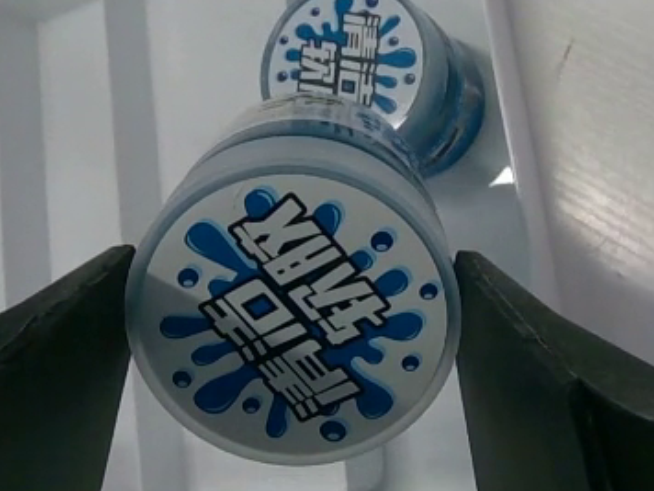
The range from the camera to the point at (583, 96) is 0.274 meters.
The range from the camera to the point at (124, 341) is 0.136 meters.
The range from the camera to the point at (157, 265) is 0.131 meters.
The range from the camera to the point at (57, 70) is 0.395 meters.
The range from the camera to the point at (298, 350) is 0.137 meters.
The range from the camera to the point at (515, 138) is 0.257 meters.
